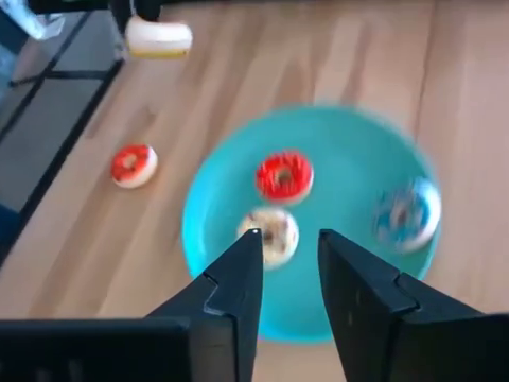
Query: If this photo were printed on thin paper and viewed through the back against a light, would the red donut @ (284, 176) appear to the left or right of the yellow donut @ (159, 38)?
Result: left
Query: Consider two claims. First: the red donut @ (284, 176) is farther from the lens than the yellow donut @ (159, 38). Second: the yellow donut @ (159, 38) is farther from the lens than the red donut @ (284, 176). Which one is wrong, the second claim or the first claim?
Result: the second claim
Query: In a mirror-image copy of the picture, is the red donut @ (284, 176) farther right than the yellow donut @ (159, 38)?
Result: no
Query: If the camera's near clipping plane were pushed steadily outward, which of the yellow donut @ (159, 38) or the red donut @ (284, 176) would get clipped first?
Result: the yellow donut
